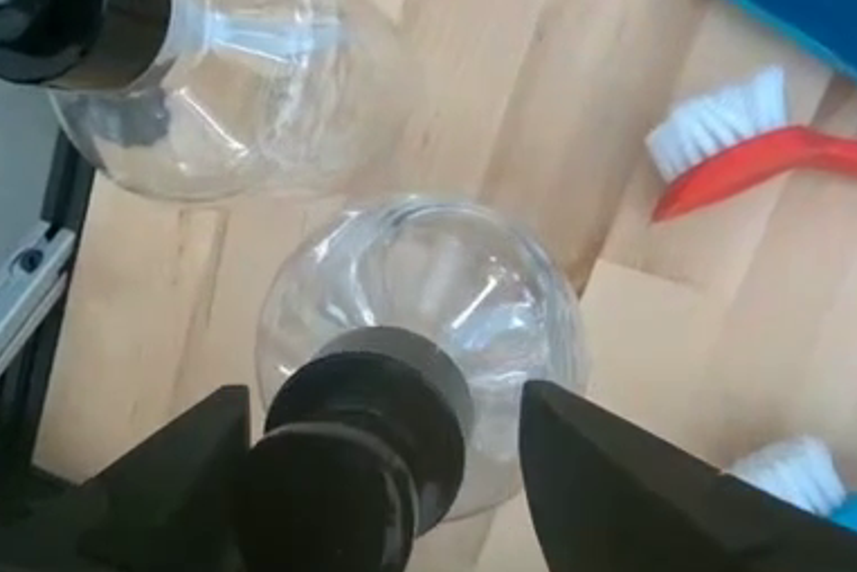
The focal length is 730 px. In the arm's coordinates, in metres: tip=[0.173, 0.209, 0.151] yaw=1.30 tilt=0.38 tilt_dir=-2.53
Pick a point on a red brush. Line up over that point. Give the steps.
Red brush: at (725, 145)
Spot straight below the gripper: (392, 412)
Offset right in the image ≈ 0.069 m
Offset up in the image ≈ 0.047 m
Image right, in the arm's axes = (cos(yaw), sin(yaw)) = (cos(1.30), sin(1.30)) = (0.267, 0.964)
Image up, in the arm's axes = (-sin(yaw), cos(yaw)) = (-0.964, 0.267)
Move = offset right × image right + offset up × image up = 0.069 × (0.267, 0.964) + 0.047 × (-0.964, 0.267) = (-0.027, 0.079) m
New position = tip + move = (0.173, 0.209) + (-0.027, 0.079) = (0.146, 0.288) m
Distance to move = √((-0.027)² + 0.079²) = 0.083 m
Lined up before moving (within 0.02 m)? 0.083 ≥ 0.02, so no
